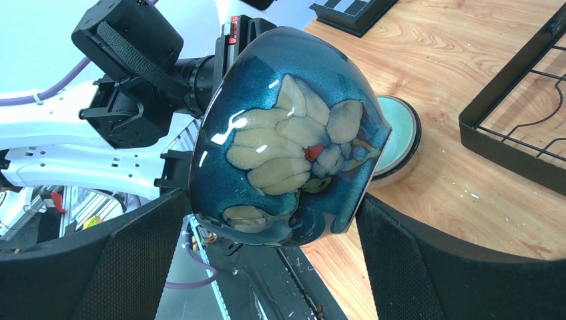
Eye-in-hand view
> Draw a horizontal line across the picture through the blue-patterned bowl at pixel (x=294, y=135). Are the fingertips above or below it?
below
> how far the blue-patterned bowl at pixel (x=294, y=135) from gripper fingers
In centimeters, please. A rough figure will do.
5 cm
